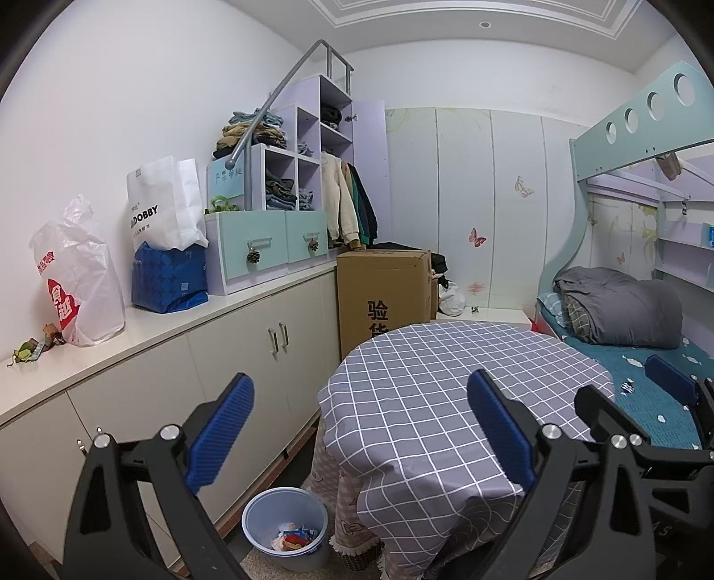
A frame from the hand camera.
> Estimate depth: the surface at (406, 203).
186.4 cm
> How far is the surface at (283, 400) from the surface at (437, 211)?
154.2 cm
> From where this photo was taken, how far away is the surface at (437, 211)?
180.5 cm
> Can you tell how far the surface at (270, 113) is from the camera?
105.9 cm
